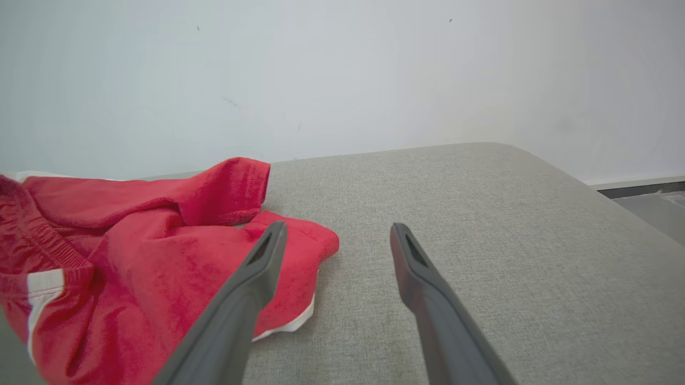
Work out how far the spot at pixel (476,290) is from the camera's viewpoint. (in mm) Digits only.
194
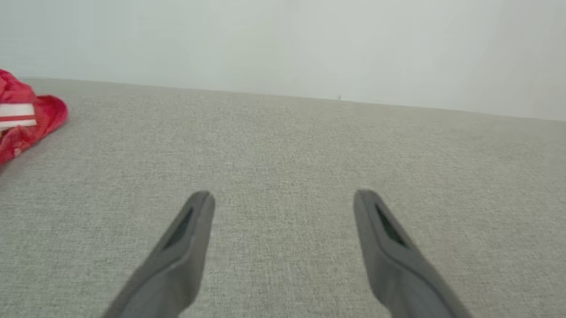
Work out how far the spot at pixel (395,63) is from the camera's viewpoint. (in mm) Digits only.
704
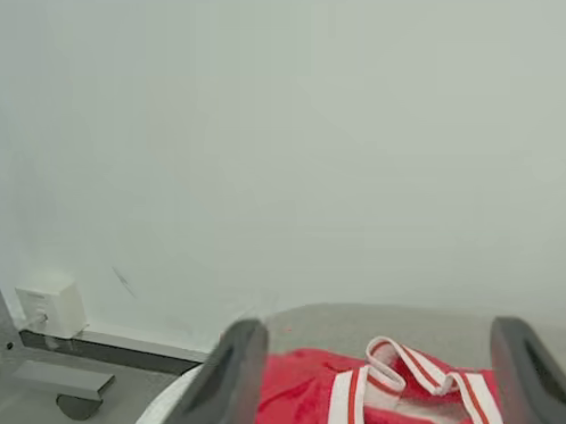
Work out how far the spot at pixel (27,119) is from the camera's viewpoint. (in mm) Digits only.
872
